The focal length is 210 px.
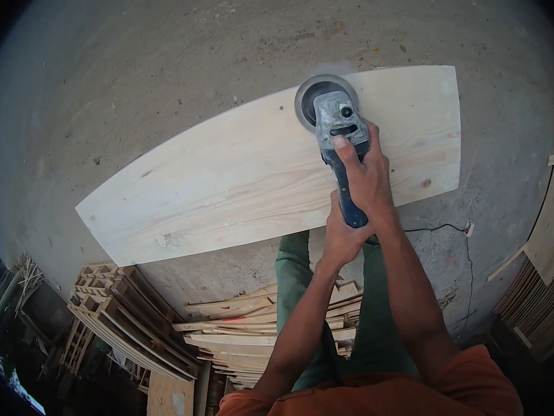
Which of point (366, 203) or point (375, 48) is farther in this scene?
point (375, 48)

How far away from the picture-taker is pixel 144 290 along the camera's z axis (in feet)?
4.45

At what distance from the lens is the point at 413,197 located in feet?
1.39

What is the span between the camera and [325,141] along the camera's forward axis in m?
0.27

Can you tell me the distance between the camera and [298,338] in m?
0.33

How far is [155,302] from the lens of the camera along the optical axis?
1421 millimetres

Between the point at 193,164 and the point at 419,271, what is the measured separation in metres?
0.46

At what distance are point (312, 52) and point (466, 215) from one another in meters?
1.27

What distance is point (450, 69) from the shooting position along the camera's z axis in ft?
0.83

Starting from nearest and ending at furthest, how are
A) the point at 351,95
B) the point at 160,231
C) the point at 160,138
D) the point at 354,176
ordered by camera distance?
the point at 354,176 → the point at 351,95 → the point at 160,231 → the point at 160,138

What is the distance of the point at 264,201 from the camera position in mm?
454

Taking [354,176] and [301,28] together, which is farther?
[301,28]

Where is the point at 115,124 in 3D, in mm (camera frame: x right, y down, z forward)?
(-850, -433, 809)

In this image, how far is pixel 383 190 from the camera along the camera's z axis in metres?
0.27

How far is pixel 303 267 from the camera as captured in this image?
606mm

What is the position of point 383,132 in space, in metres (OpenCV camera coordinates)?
(0.201, -0.145, 0.350)

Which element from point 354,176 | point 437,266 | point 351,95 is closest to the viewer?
point 354,176

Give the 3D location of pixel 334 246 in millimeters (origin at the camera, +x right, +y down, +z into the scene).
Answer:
(97, 66, 347)

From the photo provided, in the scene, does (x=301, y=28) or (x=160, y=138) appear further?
(x=160, y=138)

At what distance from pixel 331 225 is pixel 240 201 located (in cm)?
20.2

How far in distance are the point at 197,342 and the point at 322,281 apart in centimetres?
153.9

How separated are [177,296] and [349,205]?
1.61 metres

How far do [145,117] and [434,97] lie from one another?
107.2 cm
